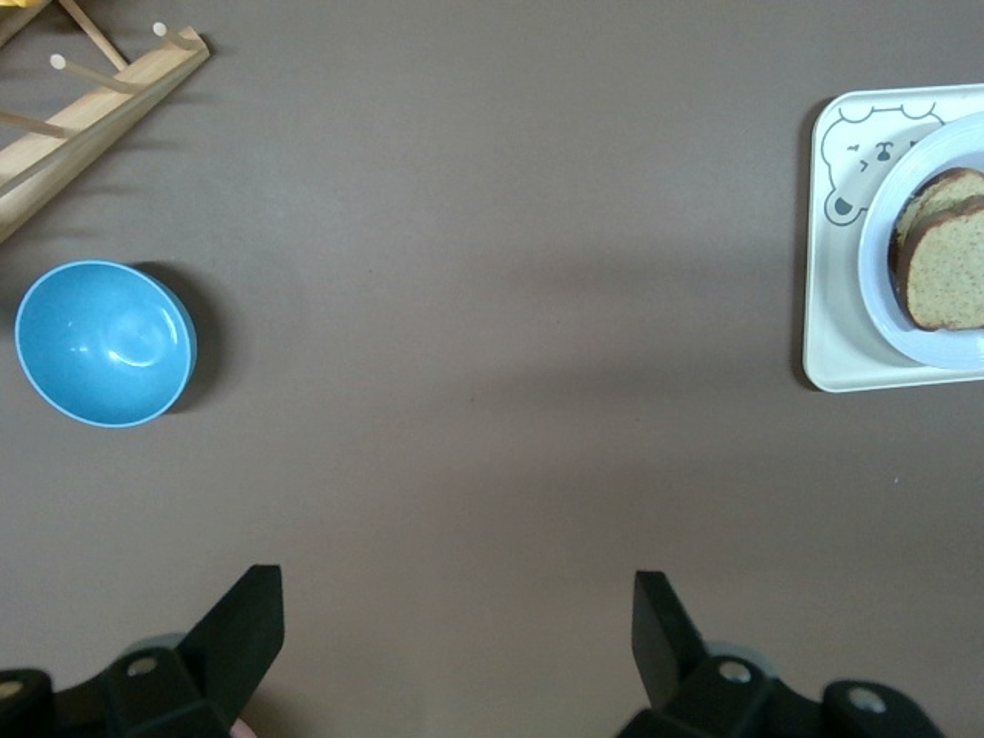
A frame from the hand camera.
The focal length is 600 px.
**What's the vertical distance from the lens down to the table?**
0.537 metres.

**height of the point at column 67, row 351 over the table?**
0.032 metres.

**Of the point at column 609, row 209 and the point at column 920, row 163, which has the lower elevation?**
The point at column 609, row 209.

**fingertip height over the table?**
0.388 metres.

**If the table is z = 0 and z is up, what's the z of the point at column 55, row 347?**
0.038 metres.

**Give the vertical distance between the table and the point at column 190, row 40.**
0.020 metres.

